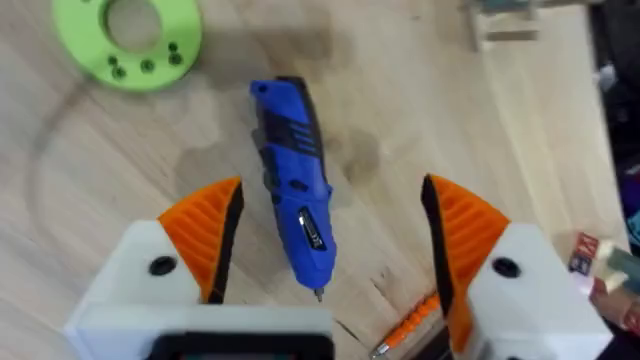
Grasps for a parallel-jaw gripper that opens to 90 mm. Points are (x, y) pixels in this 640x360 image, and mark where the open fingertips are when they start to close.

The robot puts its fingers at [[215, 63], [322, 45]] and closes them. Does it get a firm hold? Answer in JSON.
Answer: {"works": false, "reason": "misses"}

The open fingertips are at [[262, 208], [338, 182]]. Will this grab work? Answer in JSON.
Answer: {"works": true}

